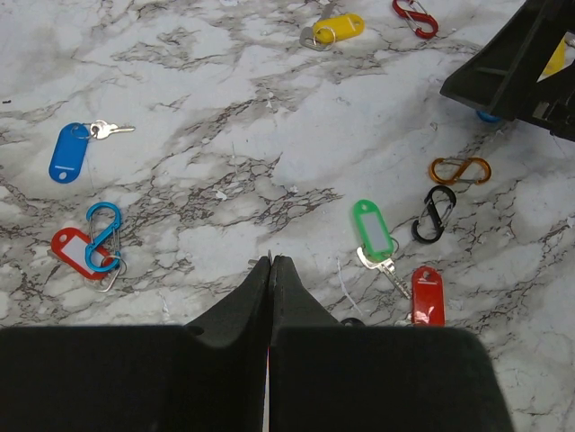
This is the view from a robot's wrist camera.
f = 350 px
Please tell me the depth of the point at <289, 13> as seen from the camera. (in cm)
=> 31 cm.
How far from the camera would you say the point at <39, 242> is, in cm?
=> 25 cm.
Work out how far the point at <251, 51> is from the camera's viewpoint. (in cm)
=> 30 cm.
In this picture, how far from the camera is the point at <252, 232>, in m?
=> 0.26 m.
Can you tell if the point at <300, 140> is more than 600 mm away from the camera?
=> No.
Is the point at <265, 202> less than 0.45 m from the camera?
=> Yes.
